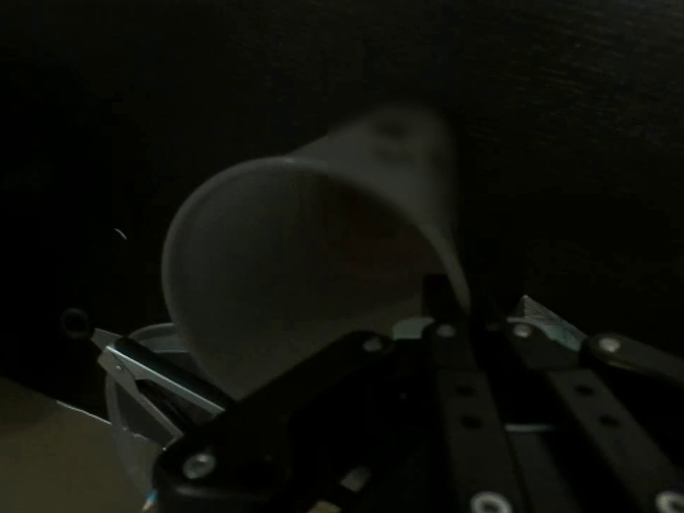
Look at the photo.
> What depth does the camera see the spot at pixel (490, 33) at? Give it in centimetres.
around 30.5 centimetres
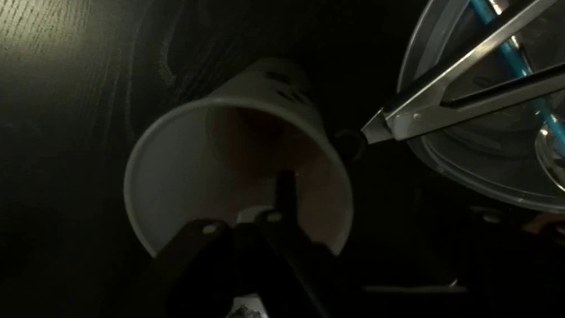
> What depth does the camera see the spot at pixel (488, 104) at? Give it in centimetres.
around 21.4 centimetres
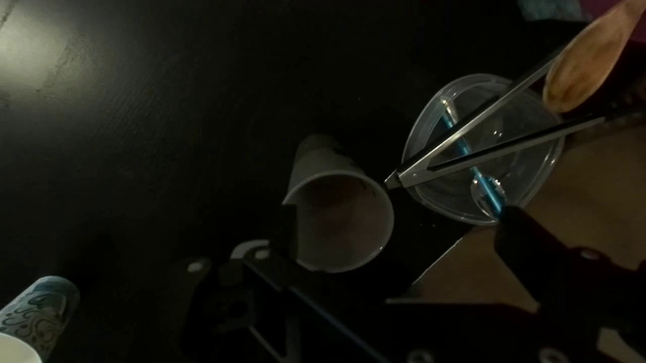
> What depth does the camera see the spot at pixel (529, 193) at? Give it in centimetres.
around 41.2 centimetres
